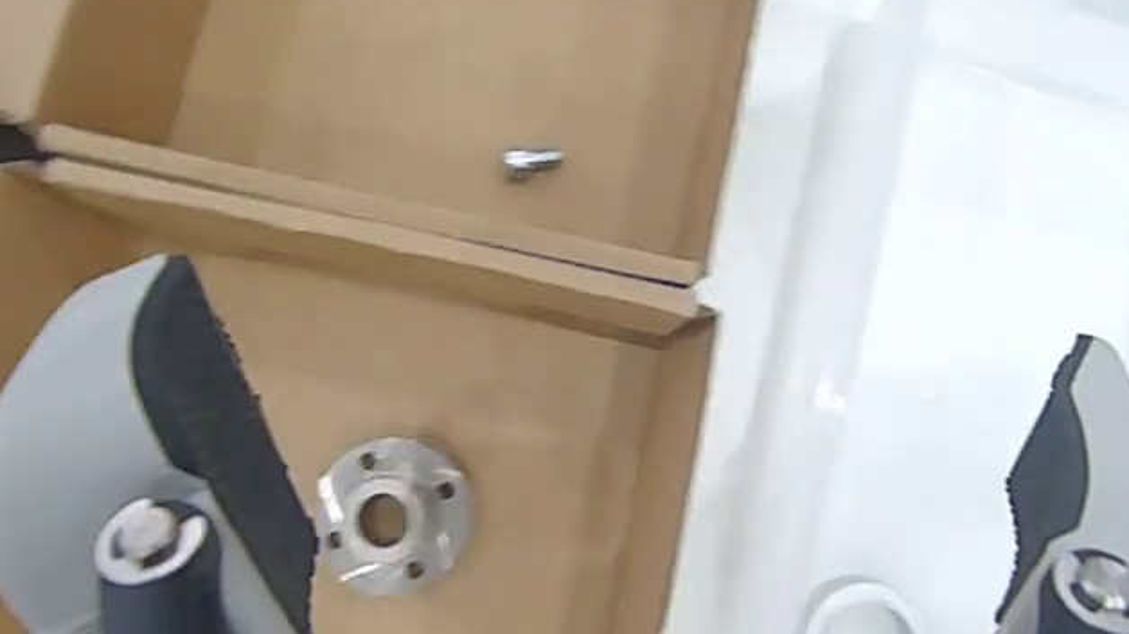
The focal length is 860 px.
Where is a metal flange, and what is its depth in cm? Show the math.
Pixel: (396, 516)
Opposite edges: (389, 436), (402, 594)
Size in the image = √((402 - 389)² + (594 - 436)²) = 159 px
Physical size ≈ 5.6 cm
Distance = focal length × physical size / size in the image = 860 × 5.6 / 159 = 30.3 cm
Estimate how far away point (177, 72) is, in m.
0.32
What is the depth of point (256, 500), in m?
0.09
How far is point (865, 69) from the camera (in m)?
0.35
